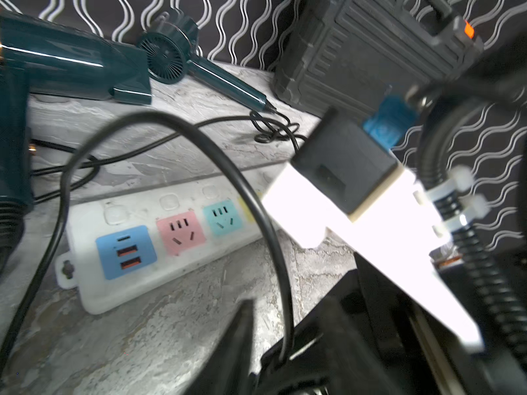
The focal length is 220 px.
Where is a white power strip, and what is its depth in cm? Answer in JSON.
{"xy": [90, 287], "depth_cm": 15.3}
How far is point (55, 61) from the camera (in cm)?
21.2
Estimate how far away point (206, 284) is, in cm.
21.6
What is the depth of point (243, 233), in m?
0.23
